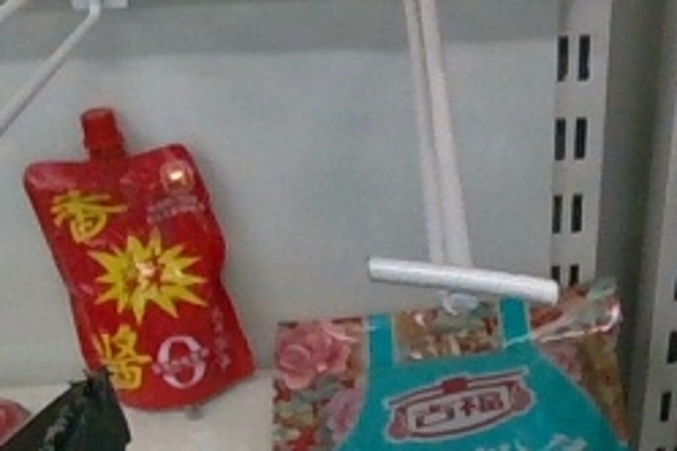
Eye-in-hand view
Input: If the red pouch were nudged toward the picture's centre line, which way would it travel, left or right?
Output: Right
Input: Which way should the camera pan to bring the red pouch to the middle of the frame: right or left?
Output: Left
